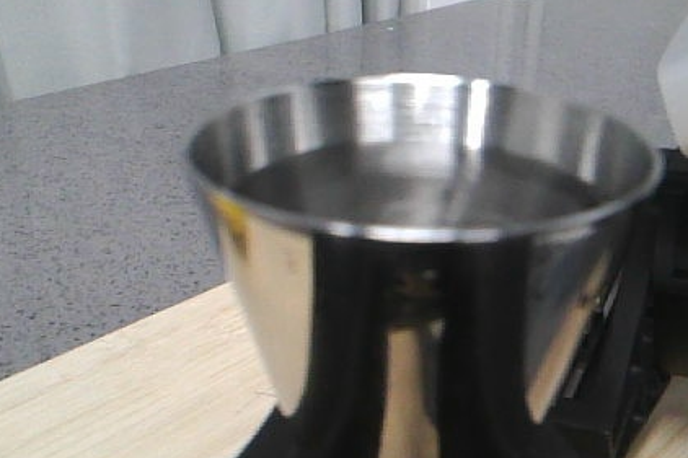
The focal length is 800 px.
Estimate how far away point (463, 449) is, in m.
0.080
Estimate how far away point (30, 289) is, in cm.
36.8
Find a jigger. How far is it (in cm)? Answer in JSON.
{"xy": [462, 175], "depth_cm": 10.1}
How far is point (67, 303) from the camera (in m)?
0.358
